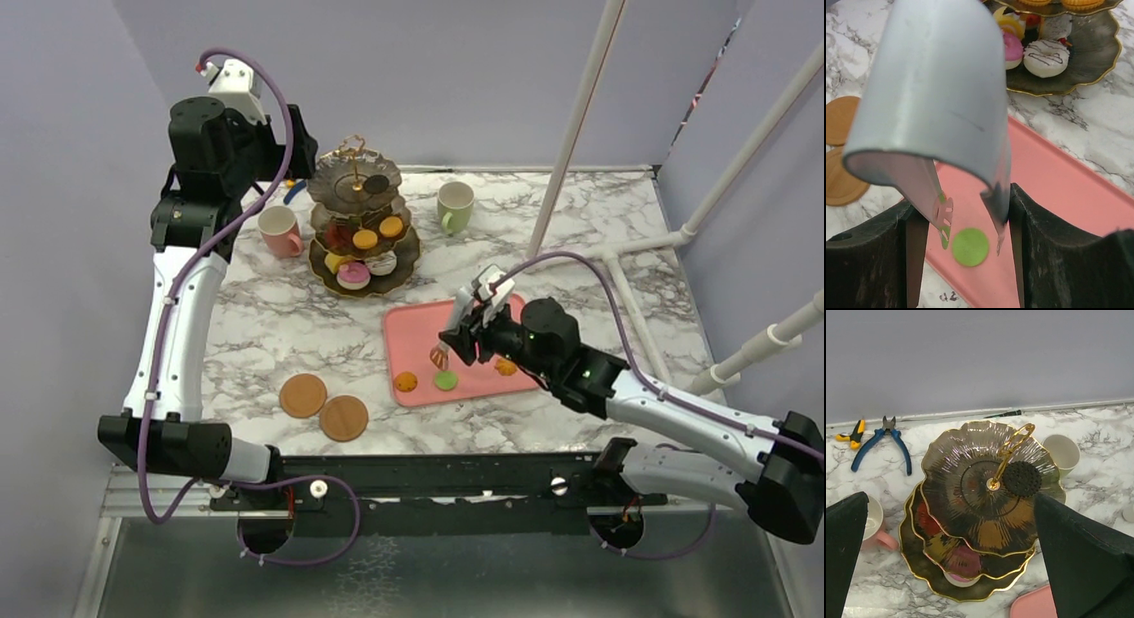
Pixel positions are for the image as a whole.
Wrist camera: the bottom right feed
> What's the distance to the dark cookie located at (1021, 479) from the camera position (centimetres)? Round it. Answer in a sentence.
The estimated depth of the dark cookie located at (1021, 479) from the camera is 35 cm.
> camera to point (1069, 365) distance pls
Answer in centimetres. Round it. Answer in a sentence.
From where the picture was taken, point (1069, 365) is about 65 cm away.
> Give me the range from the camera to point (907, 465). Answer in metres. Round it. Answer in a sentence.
Point (907, 465) lies at roughly 0.58 m from the camera.
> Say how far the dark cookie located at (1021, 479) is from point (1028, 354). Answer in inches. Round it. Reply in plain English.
Straight-line distance, the dark cookie located at (1021, 479) to point (1028, 354): 13 in.
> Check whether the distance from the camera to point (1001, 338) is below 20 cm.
No.
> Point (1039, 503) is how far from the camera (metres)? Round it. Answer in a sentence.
The range from the camera to point (1039, 503) is 0.14 m.
